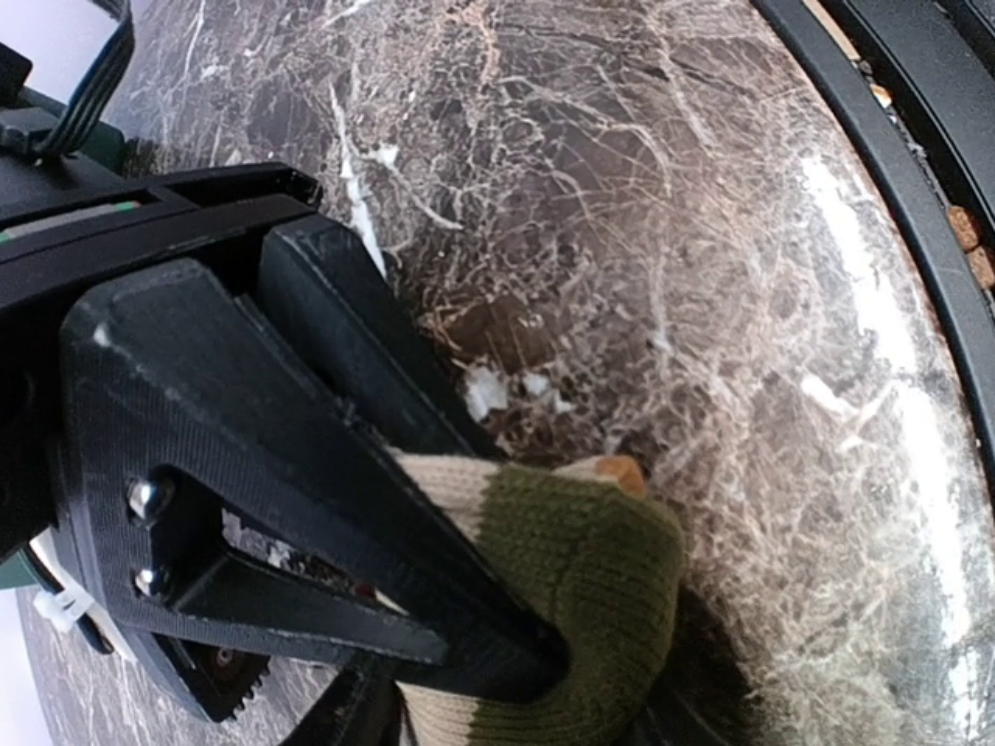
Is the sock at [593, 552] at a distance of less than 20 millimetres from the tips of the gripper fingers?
No.
